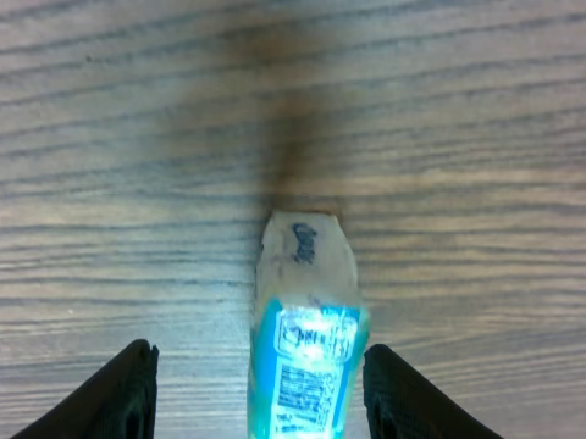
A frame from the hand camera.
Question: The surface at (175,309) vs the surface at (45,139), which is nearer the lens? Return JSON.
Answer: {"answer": "surface at (45,139)"}

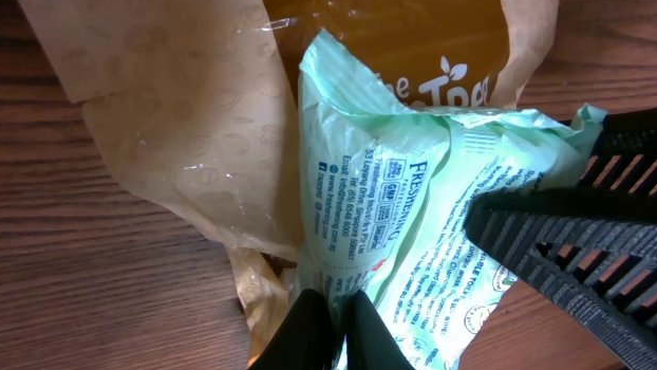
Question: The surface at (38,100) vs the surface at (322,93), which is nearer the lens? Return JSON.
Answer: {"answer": "surface at (322,93)"}

